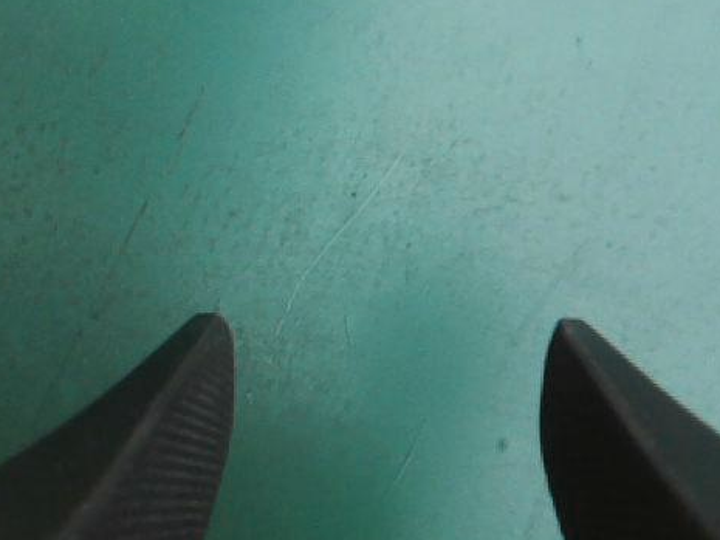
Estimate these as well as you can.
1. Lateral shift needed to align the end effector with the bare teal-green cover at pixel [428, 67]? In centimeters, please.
Right: 1.9 centimeters.
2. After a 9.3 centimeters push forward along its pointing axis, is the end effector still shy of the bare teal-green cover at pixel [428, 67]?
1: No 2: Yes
2: Yes
